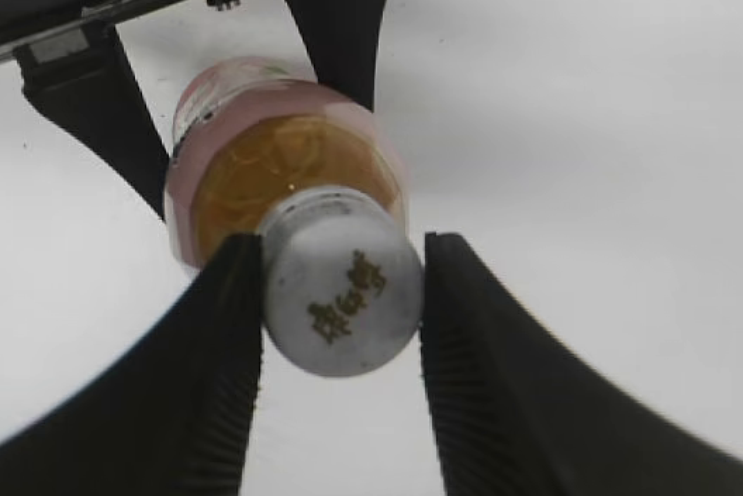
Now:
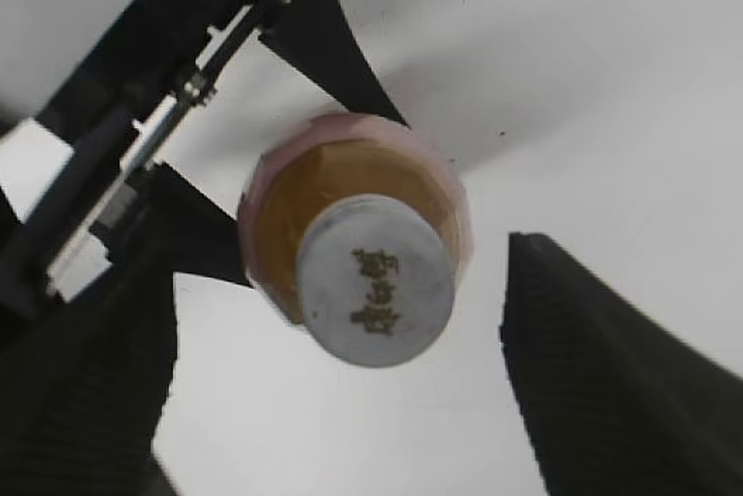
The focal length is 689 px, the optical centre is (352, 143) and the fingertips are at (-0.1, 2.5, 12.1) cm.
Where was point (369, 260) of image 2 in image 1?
[363, 267]
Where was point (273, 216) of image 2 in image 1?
[235, 164]
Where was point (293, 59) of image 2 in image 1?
[298, 10]
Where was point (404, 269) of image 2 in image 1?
[384, 297]
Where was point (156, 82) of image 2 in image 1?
out of view
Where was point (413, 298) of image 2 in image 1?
[370, 326]
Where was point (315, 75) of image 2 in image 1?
[310, 35]
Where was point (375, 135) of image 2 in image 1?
[367, 131]
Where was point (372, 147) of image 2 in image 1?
[361, 142]
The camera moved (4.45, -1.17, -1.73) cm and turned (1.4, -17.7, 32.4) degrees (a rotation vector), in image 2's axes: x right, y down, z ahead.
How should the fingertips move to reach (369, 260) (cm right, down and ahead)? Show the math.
Match in image 1: (363, 267)
Lens distortion: small
Without the rotation = (363, 267) rotated by (-1.4, 17.7, -32.4) degrees = (650, 204)
Shift in x = 650 − 369 = 281 px
Pixels from centre = 650 − 352 = 298 px
Depth = (focal length × move right − pixels from centre × move ahead) ÷ shift = (689 × 4.45 − 298 × (-1.73)) ÷ 281 = (3066.05 − (-515.54)) ÷ 281 = 3581.59 ÷ 281 = 12.7 cm
Right of the camera = (x − centre x) × depth ÷ focal length = (369 − 352) × 12.7 ÷ 689 = 0.3 cm
Down from the camera = (y − centre y) × depth ÷ focal length = (260 − 143) × 12.7 ÷ 689 = 2.2 cm
From the fingertips = (right, down, depth) − fingertips = (0.3, 2.2, 12.7) − (-0.1, 2.5, 12.1) = (0.4, -0.3, 0.6) cm
If I closed now, would that point be between the fingertips? maybe
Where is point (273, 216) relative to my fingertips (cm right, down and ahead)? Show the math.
Match in image 1: (235, 164)
Lens distortion: small
Without the rotation = (235, 164) rotated by (-1.4, 17.7, -32.4) degrees = (473, 180)
Shift in x = 473 − 273 = 200 px
Pixels from centre = 473 − 352 = 121 px
Depth = (focal length × move right − pixels from centre × move ahead) ÷ shift = (689 × 4.45 − 121 × (-1.73)) ÷ 200 = (3066.05 − (-209.33)) ÷ 200 = 3275.38 ÷ 200 = 16.4 cm
Right of the camera = (x − centre x) × depth ÷ focal length = (273 − 352) × 16.4 ÷ 689 = -1.9 cm
Down from the camera = (y − centre y) × depth ÷ focal length = (216 − 143) × 16.4 ÷ 689 = 1.7 cm
From the fingertips = (right, down, depth) − fingertips = (-1.9, 1.7, 16.4) − (-0.1, 2.5, 12.1) = (-1.8, -0.8, 4.3) cm
If I closed now, would that point be between the fingertips? no
